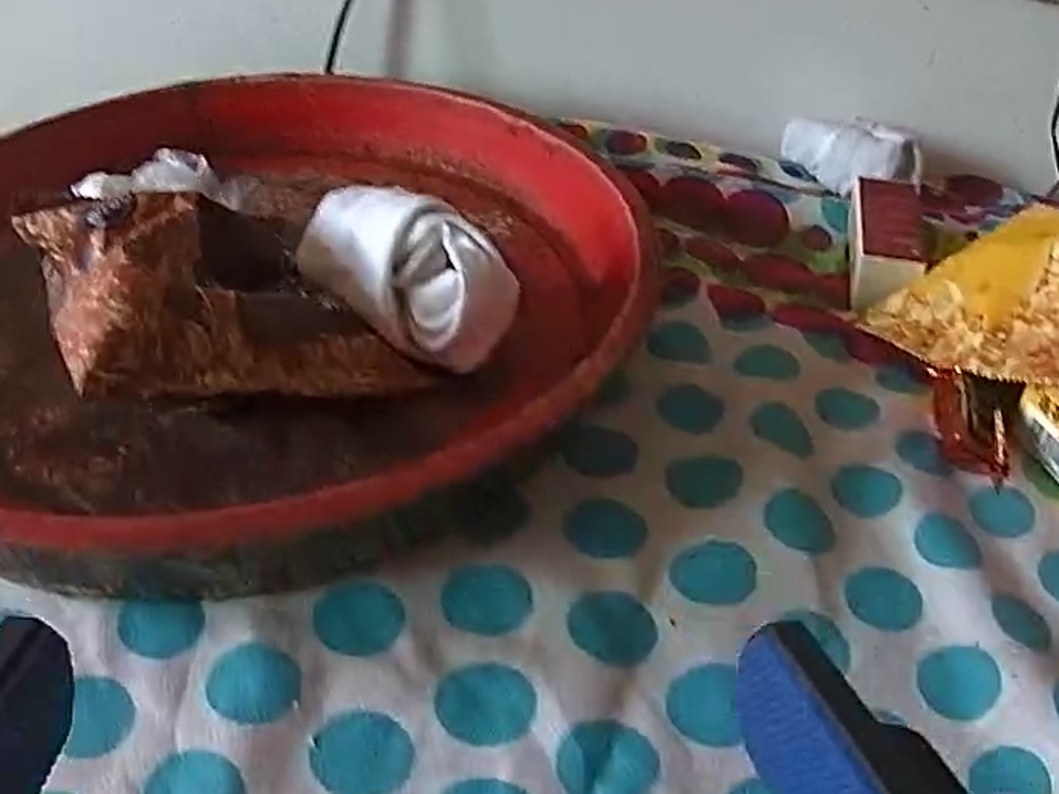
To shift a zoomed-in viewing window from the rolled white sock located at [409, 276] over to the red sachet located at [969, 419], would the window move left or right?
right
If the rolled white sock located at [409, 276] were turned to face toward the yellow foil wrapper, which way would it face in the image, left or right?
right
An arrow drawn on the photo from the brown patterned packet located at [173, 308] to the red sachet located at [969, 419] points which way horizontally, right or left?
right
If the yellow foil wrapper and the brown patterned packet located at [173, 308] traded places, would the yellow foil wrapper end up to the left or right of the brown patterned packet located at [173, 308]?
left
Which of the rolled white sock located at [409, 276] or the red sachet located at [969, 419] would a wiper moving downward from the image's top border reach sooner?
the rolled white sock
